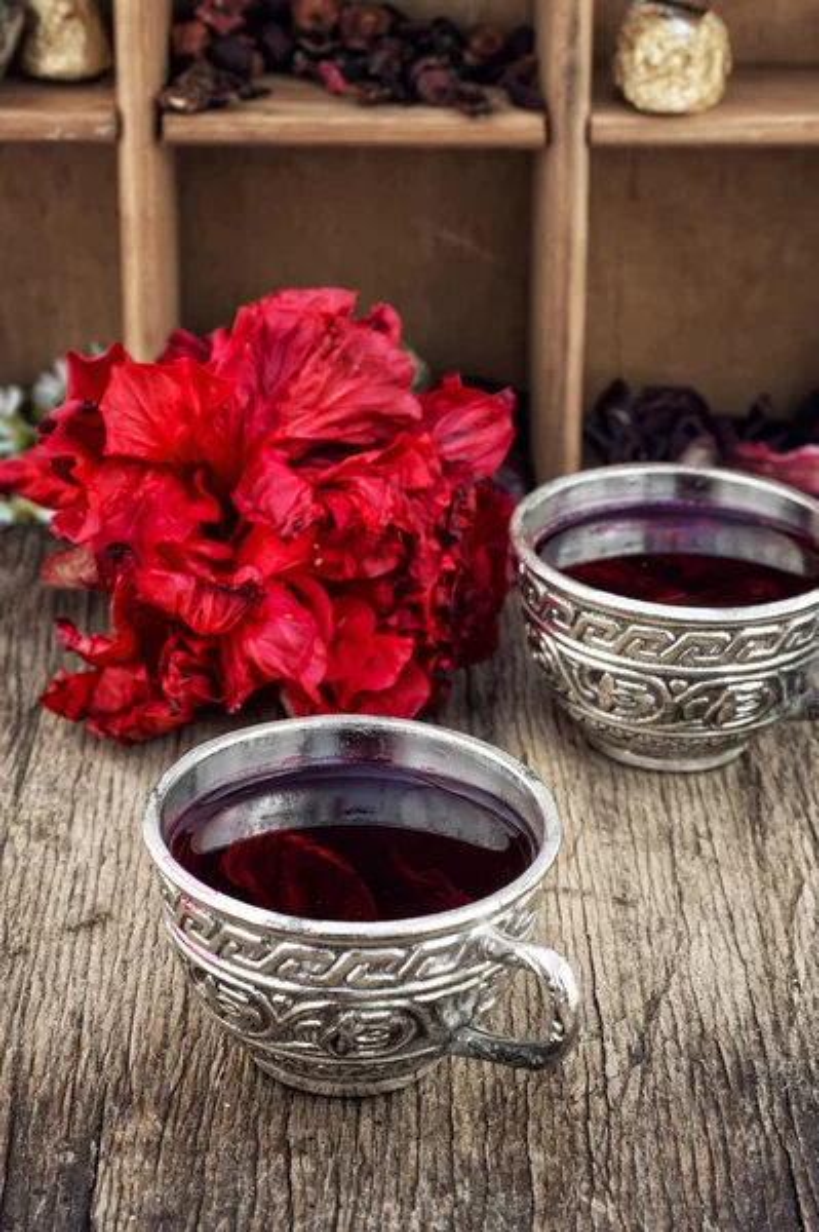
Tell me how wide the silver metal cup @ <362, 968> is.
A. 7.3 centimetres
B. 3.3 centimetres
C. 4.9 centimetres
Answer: A
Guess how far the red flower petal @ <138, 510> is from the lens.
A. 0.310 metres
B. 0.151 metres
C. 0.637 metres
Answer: C
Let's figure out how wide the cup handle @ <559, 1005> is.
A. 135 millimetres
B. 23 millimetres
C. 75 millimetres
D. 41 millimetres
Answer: B
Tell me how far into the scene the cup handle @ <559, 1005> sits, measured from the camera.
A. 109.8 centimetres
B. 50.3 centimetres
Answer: B
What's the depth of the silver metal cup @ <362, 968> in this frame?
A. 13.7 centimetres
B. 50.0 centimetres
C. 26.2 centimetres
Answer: B
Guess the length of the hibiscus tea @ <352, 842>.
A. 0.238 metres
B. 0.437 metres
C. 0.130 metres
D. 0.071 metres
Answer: D
